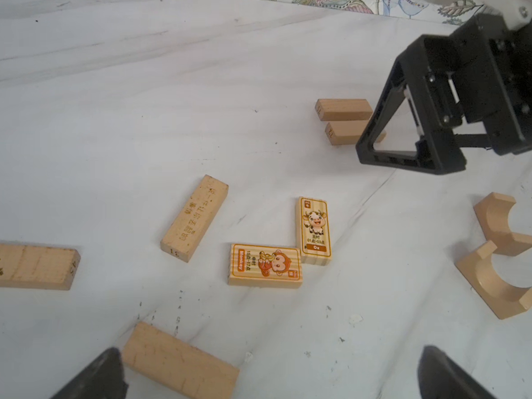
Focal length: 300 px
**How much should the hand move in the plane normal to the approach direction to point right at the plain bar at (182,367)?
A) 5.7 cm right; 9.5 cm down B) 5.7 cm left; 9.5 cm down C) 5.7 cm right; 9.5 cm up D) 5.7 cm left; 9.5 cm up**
B

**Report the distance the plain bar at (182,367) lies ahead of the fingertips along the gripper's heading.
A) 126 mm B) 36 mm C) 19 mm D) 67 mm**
D

